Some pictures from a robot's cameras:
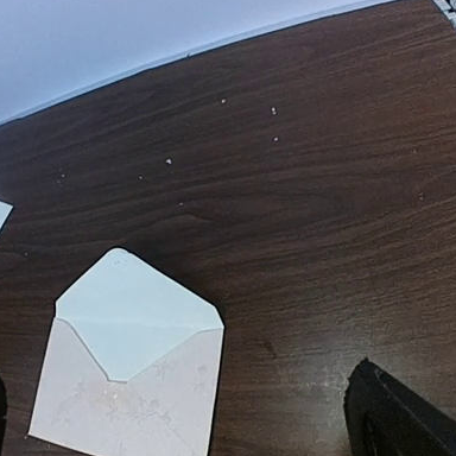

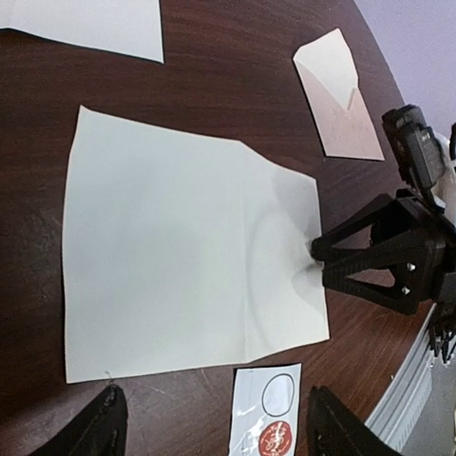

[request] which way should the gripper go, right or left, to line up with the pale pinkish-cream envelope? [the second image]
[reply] right
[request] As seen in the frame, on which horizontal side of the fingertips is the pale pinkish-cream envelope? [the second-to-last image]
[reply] left
